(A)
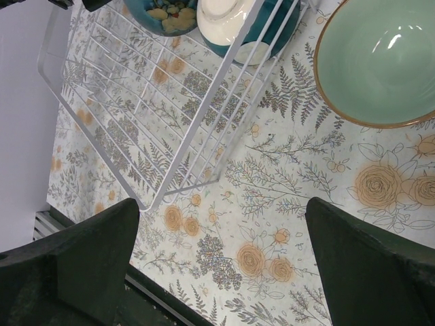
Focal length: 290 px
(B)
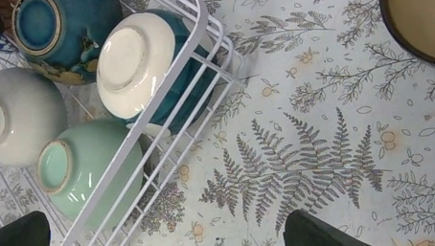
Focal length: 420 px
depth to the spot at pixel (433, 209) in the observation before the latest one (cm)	25
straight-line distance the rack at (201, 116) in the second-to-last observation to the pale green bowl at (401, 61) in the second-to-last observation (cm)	19
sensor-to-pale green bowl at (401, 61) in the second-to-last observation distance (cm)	26
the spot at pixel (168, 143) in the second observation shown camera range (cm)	42
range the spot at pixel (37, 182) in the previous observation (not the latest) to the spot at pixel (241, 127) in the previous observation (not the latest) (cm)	65
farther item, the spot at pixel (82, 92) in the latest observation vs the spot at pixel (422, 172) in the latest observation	spot at pixel (82, 92) in the latest observation
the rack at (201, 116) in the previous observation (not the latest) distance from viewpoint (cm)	27
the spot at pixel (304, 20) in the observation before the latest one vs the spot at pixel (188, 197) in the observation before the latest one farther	spot at pixel (188, 197) in the observation before the latest one
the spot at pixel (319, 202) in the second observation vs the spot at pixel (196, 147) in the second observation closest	spot at pixel (319, 202) in the second observation
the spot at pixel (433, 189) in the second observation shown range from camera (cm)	29
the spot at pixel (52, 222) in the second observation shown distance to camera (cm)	50
